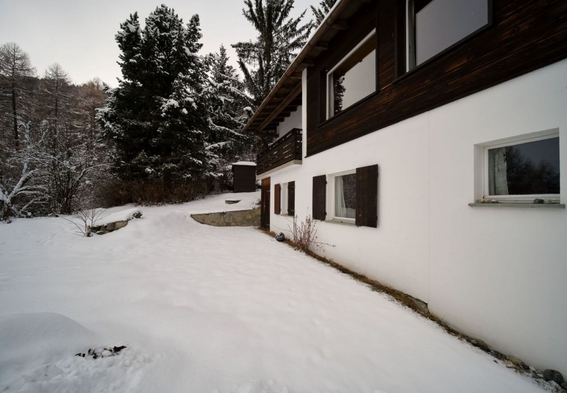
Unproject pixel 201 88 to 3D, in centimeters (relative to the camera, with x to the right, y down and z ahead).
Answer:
(-487, -637, 1305)

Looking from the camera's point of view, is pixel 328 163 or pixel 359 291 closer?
pixel 359 291

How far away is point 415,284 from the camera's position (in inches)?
131

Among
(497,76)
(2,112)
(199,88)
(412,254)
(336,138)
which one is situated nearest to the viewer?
(497,76)

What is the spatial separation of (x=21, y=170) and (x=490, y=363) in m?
16.8

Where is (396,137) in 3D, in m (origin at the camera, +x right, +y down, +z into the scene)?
(1.91, -1.00, 3.72)

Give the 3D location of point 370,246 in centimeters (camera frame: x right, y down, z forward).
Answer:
(169, 96, 425)

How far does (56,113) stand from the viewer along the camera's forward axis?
19.0 meters

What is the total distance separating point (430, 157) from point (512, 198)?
3.29ft

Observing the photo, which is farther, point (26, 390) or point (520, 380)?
point (520, 380)

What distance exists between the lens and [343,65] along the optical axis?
18.2 ft

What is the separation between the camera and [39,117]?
55.1ft

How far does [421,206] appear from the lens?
3252mm

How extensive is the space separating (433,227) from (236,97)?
52.6ft

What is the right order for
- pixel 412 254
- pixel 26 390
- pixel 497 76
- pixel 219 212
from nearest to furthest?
pixel 26 390, pixel 497 76, pixel 412 254, pixel 219 212

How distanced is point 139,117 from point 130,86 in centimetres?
187

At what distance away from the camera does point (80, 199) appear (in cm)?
1012

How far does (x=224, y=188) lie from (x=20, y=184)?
32.6 ft

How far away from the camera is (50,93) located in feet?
61.1

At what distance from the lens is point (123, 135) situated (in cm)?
1186

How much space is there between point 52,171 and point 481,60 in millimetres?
13471

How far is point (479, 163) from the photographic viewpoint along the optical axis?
2.64 metres

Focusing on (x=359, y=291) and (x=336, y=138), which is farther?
(x=336, y=138)
